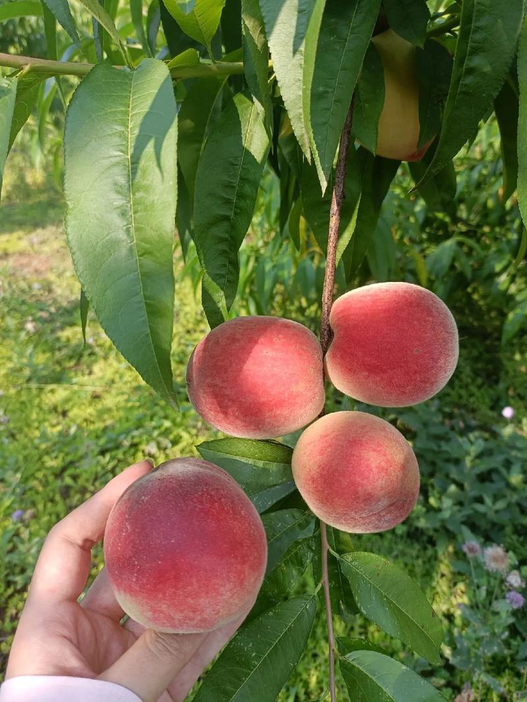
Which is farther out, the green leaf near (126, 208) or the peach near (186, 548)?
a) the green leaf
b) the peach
b
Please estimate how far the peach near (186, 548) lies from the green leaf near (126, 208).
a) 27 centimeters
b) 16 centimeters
b
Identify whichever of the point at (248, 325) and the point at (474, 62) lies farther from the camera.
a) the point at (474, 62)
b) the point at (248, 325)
b
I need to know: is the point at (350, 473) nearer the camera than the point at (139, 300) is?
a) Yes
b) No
b
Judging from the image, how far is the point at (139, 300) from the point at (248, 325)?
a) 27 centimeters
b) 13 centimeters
b
